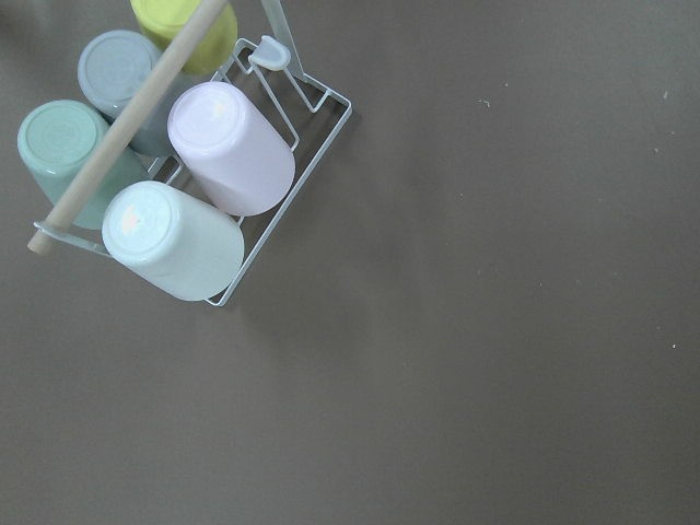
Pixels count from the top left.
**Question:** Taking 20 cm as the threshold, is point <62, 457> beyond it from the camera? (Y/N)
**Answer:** Y

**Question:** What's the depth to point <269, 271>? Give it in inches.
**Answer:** 18.5 in

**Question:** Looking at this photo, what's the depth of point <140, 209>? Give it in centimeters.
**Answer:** 31.9 cm

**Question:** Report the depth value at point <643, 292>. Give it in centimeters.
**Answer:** 44.8 cm

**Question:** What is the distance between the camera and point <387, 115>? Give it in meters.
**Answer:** 0.483 m

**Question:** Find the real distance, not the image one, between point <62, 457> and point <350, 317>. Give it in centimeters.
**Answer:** 29.0 cm

